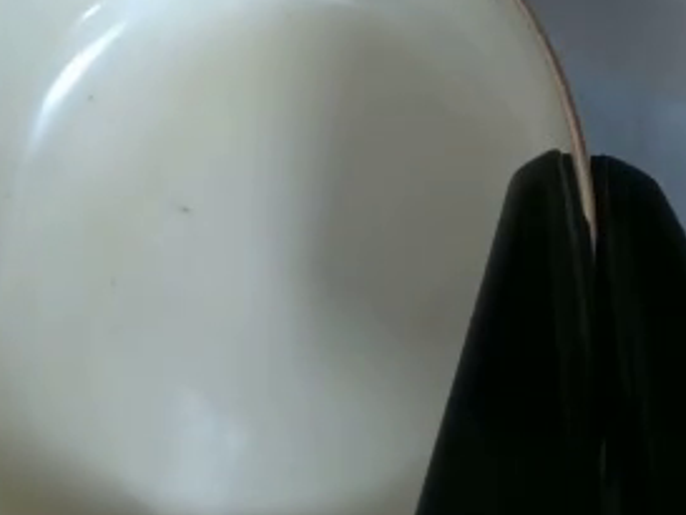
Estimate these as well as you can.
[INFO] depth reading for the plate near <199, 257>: 17.9 centimeters
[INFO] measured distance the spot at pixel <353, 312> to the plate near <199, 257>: 3.6 centimeters
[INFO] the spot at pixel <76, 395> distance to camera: 18.1 centimeters
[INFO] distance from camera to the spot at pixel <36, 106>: 18.7 centimeters
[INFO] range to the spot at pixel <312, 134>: 16.9 centimeters
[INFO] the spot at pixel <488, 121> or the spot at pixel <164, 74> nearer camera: the spot at pixel <488, 121>
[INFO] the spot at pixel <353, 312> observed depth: 16.6 centimeters
